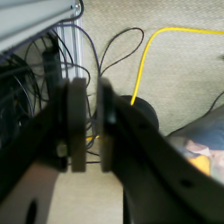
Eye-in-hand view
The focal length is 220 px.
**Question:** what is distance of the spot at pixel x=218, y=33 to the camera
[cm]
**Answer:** 60 centimetres, roughly.

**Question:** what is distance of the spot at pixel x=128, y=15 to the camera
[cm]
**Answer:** 58 centimetres, roughly.

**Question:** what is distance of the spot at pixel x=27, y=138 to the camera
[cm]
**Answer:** 8 centimetres, roughly.

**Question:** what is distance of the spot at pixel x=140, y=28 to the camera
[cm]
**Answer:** 60 centimetres, roughly.

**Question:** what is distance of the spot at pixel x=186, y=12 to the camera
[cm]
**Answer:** 57 centimetres, roughly.

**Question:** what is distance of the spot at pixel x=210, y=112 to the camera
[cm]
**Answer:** 73 centimetres, roughly.

